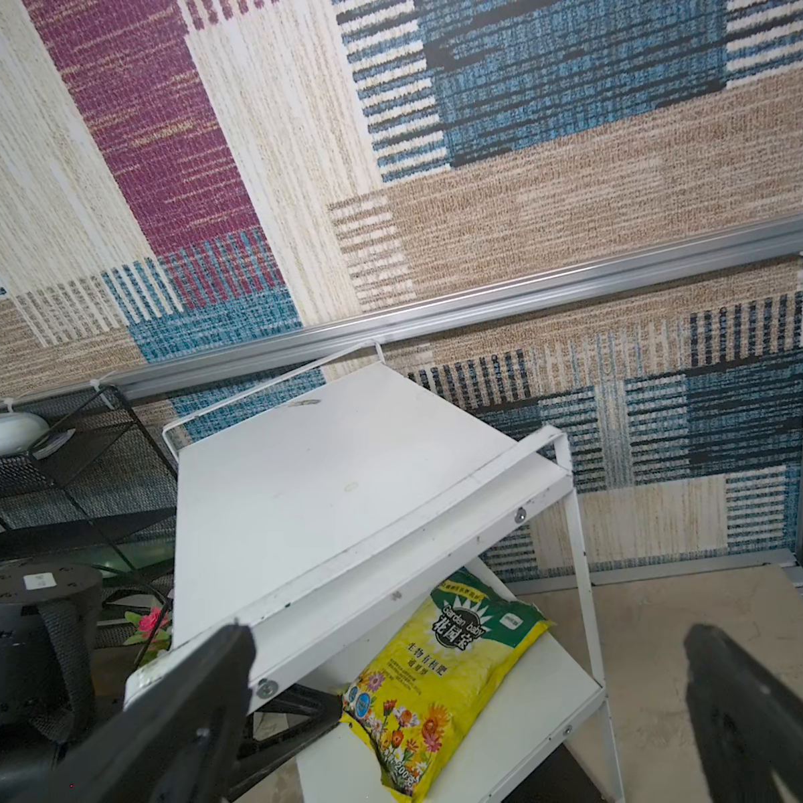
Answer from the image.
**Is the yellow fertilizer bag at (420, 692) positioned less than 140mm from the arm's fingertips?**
nope

